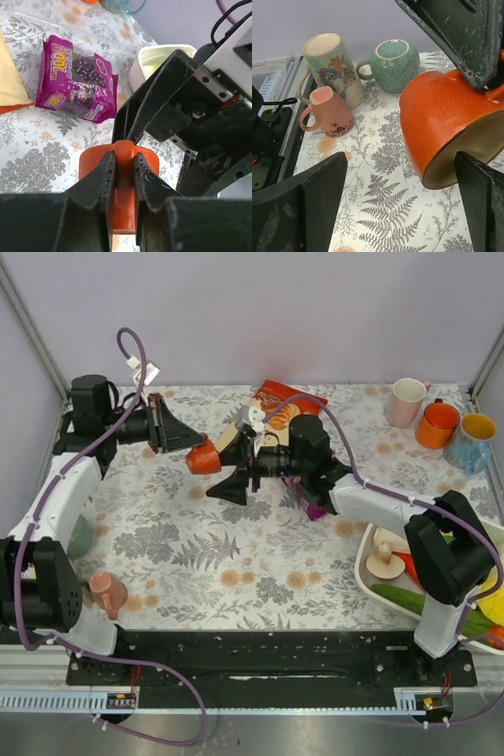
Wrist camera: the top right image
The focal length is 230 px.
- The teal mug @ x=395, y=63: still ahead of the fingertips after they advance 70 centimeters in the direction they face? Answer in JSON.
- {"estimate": false}
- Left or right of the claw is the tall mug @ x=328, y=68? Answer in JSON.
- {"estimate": "left"}
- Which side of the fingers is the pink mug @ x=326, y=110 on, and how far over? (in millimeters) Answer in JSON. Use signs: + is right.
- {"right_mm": -133}
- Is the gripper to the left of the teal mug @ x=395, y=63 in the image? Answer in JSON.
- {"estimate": false}
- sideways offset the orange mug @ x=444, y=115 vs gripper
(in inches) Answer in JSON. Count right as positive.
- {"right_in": 0.8}
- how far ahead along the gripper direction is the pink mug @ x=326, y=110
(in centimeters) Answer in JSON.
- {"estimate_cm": 20.2}
